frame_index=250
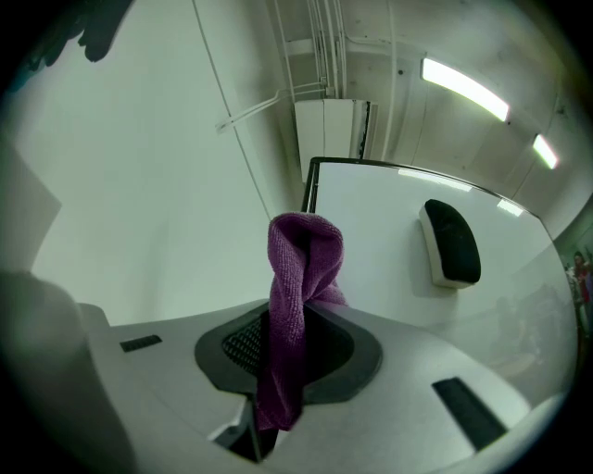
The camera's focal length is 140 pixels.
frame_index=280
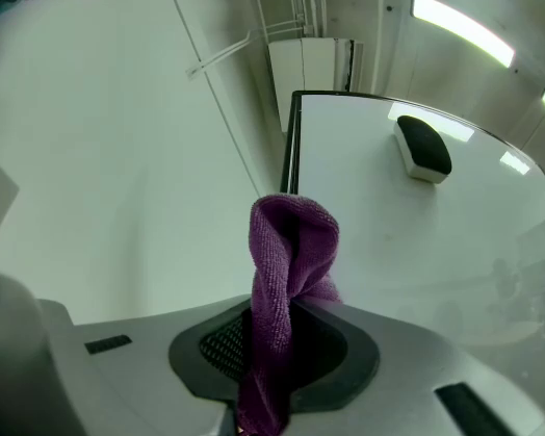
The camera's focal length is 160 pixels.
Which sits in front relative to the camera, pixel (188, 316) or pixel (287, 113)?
Pixel (188, 316)
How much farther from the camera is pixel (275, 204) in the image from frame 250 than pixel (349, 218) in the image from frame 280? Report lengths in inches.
47.6 inches
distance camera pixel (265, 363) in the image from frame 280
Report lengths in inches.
3.0 inches
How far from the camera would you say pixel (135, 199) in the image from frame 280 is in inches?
14.9 inches
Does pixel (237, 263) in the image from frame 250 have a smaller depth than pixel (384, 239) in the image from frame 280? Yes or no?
No
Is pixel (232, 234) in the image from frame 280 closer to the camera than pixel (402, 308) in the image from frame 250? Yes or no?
No
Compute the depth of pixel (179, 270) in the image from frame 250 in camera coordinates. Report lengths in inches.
15.9 inches
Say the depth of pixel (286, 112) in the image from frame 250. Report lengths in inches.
49.0 inches
